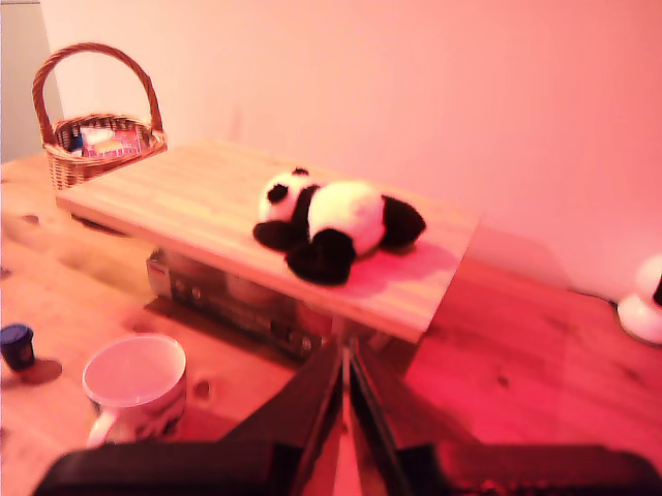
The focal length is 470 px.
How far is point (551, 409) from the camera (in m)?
0.54
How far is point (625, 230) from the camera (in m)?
0.69
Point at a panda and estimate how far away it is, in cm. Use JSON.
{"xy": [325, 226], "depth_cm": 46.7}
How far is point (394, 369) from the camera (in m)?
0.57
